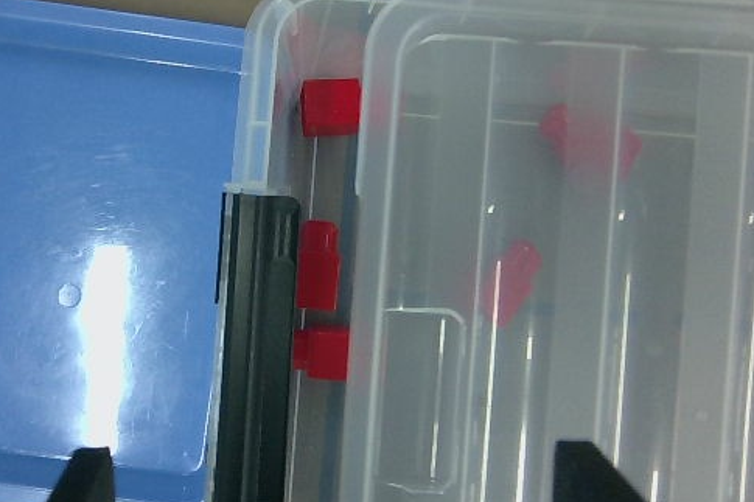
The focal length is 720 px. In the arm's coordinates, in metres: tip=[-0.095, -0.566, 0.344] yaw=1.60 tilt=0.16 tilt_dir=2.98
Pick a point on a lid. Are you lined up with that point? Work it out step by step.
Lid: at (36, 313)
Spot straight below the gripper: (293, 342)
Error right in the image ≈ -0.167 m
Error up in the image ≈ -0.002 m
Image right, in the arm's axes = (cos(yaw), sin(yaw)) = (cos(1.60), sin(1.60)) = (-0.029, 1.000)
Image up, in the arm's axes = (-sin(yaw), cos(yaw)) = (-1.000, -0.029)
Move = error right × image right + error up × image up = -0.167 × (-0.029, 1.000) + (-0.002) × (-1.000, -0.029) = (0.007, -0.167) m
New position = tip + move = (-0.095, -0.566) + (0.007, -0.167) = (-0.088, -0.733) m
Length of the move = √(0.007² + (-0.167)²) = 0.167 m
Lined up (within 0.02 m)? 0.167 ≥ 0.02, so no
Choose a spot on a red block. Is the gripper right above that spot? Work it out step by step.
Red block: at (328, 100)
Spot straight below the gripper: (293, 342)
Error right in the image ≈ 0.031 m
Error up in the image ≈ 0.133 m
Image right, in the arm's axes = (cos(yaw), sin(yaw)) = (cos(1.60), sin(1.60)) = (-0.029, 1.000)
Image up, in the arm's axes = (-sin(yaw), cos(yaw)) = (-1.000, -0.029)
Move = error right × image right + error up × image up = 0.031 × (-0.029, 1.000) + 0.133 × (-1.000, -0.029) = (-0.134, 0.027) m
New position = tip + move = (-0.095, -0.566) + (-0.134, 0.027) = (-0.229, -0.539) m
Length of the move = √((-0.134)² + 0.027²) = 0.137 m
Lined up (within 0.02 m)? 0.137 ≥ 0.02, so no
